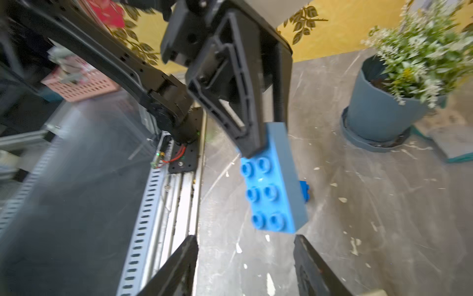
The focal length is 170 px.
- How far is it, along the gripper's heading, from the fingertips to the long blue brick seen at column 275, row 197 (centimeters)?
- 1.5 cm
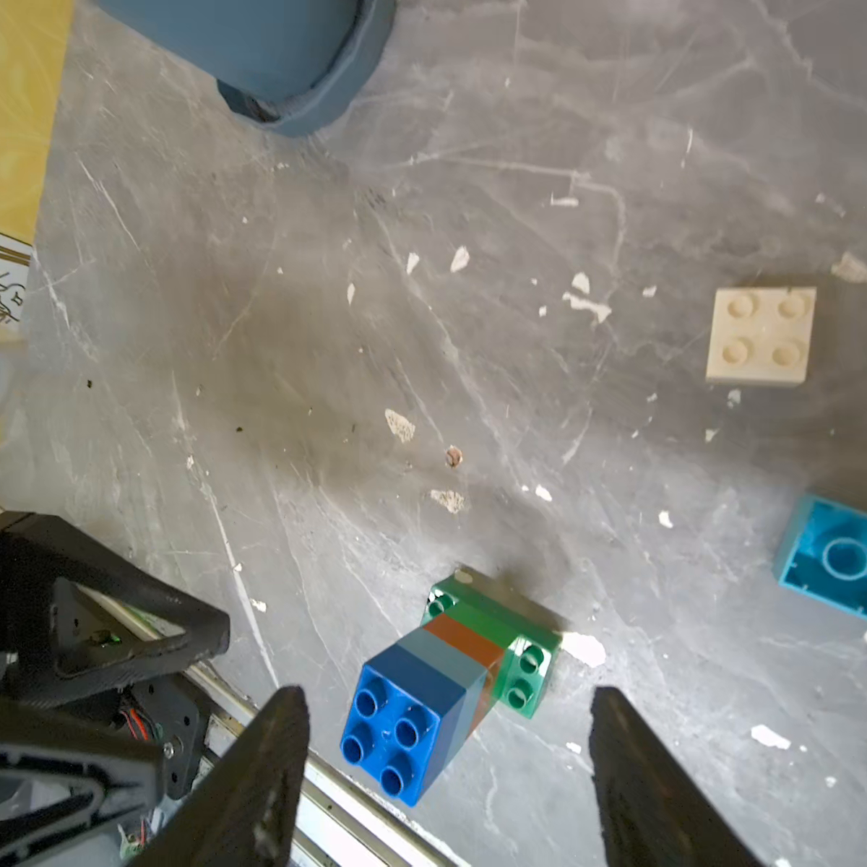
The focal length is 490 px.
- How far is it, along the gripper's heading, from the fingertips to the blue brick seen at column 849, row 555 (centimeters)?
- 7.3 cm
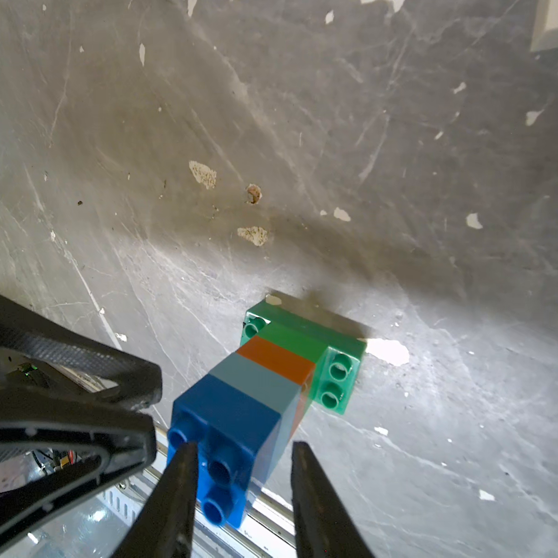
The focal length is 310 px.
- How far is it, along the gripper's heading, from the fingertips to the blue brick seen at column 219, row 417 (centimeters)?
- 1.3 cm
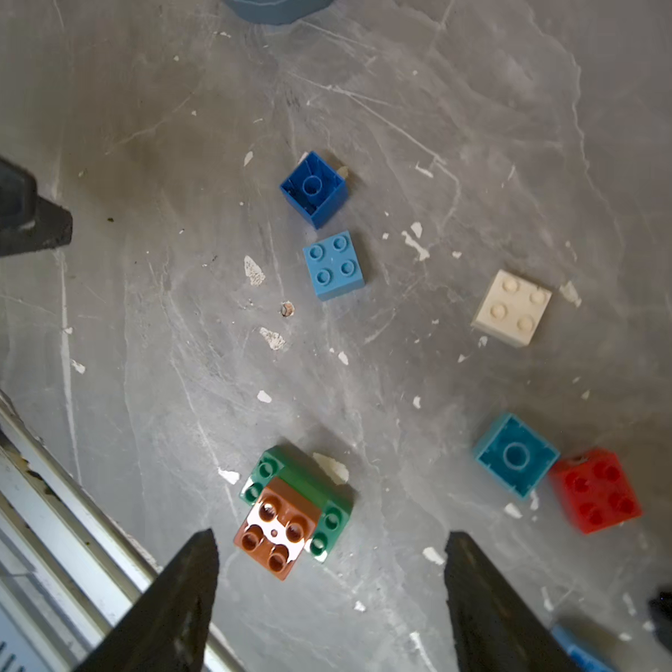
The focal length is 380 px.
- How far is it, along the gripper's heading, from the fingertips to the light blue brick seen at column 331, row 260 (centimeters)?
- 17.6 cm
